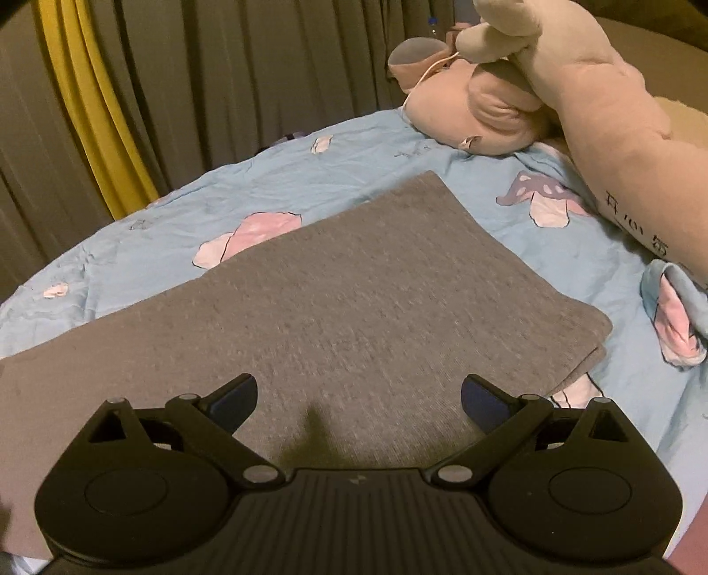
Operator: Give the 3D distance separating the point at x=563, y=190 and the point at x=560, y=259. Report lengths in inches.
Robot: 6in
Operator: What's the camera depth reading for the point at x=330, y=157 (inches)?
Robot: 19in
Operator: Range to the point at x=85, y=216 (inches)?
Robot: 36in
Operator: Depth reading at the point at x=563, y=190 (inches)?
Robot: 14in
